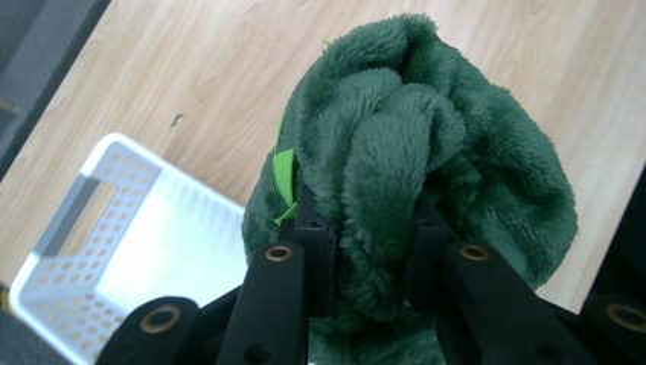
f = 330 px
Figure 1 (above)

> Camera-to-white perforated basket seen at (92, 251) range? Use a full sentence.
The camera is 12.7 inches from the white perforated basket seen at (92, 251).
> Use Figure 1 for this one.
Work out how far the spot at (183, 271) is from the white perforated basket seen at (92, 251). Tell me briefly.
I'd say 3.5 inches.
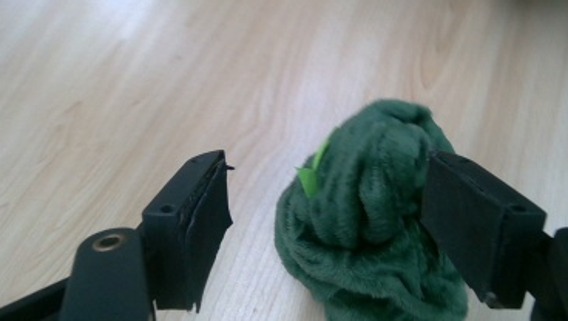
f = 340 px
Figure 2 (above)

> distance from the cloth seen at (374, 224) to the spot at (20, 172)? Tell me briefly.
Roughly 11.4 inches.
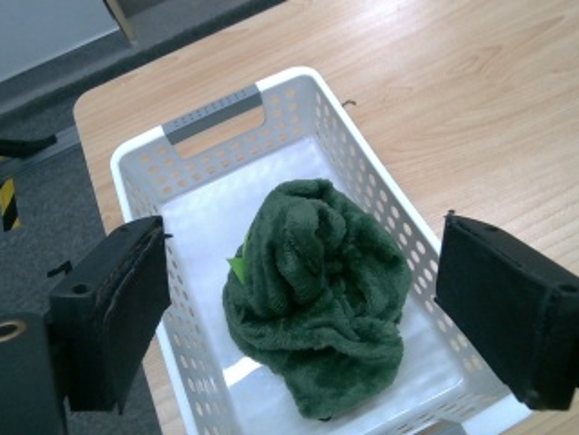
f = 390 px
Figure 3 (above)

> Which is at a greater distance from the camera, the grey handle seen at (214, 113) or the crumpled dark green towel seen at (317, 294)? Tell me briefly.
It would be the grey handle.
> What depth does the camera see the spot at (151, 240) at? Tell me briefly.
The camera is 3.4 inches from the spot at (151, 240).
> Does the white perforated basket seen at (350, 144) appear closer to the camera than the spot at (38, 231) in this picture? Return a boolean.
True
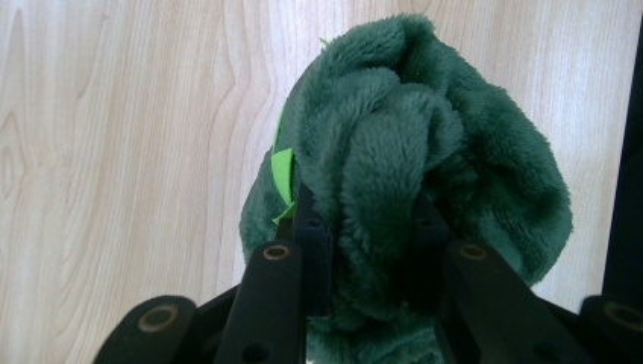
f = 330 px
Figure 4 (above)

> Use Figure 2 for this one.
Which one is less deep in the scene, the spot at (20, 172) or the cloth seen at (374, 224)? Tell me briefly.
That would be the cloth seen at (374, 224).
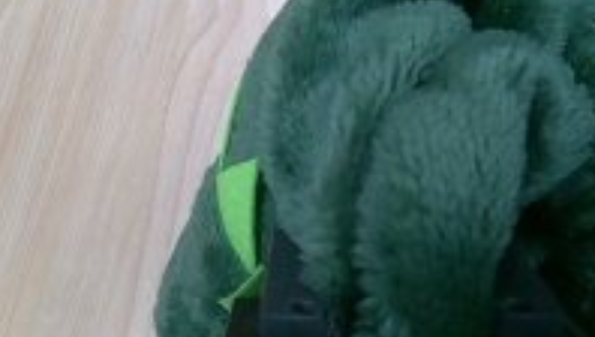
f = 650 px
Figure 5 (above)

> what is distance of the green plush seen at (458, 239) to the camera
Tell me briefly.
Estimated at 2.9 inches.
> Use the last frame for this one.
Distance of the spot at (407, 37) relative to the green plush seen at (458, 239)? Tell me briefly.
Just about 1.0 inches.
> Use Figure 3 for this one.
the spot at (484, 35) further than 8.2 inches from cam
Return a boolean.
True
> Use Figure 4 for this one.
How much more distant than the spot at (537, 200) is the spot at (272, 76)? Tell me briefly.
That's about 5.1 inches.
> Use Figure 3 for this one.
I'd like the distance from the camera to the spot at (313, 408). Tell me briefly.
The camera is 9.2 inches from the spot at (313, 408).
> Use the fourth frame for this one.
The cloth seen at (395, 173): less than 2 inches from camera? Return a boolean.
False
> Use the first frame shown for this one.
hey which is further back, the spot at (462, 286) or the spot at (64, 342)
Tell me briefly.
the spot at (64, 342)
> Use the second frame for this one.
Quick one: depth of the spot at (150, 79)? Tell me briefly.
It's roughly 11.8 inches from the lens.
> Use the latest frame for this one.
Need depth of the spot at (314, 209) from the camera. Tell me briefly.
Somewhere near 3.3 inches.
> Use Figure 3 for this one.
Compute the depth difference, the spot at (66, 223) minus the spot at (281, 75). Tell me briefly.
About 30.0 inches further away.
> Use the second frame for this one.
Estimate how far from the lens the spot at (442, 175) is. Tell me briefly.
Estimated at 3.5 inches.
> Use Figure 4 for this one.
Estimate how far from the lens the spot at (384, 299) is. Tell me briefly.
Estimated at 3.2 inches.
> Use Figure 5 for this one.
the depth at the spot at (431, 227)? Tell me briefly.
Roughly 2.9 inches from the viewpoint.
